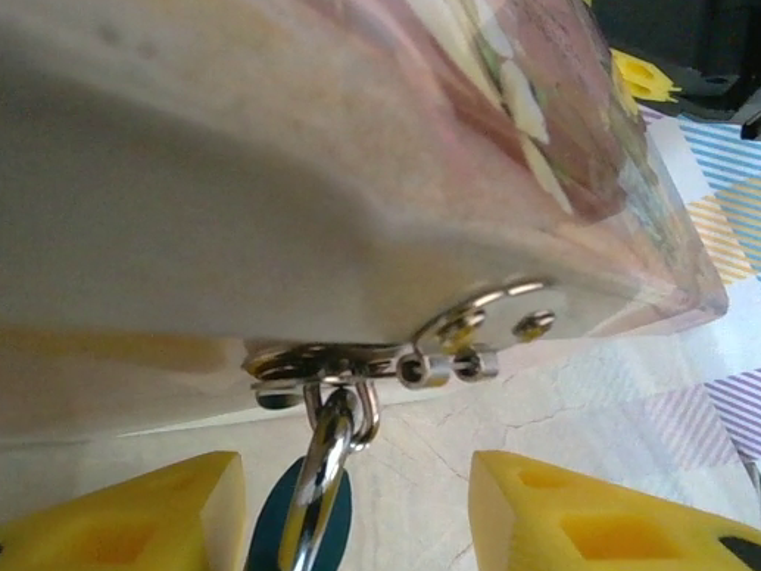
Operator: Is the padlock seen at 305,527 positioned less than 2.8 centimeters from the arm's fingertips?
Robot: yes
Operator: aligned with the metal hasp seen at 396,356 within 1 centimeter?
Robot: no
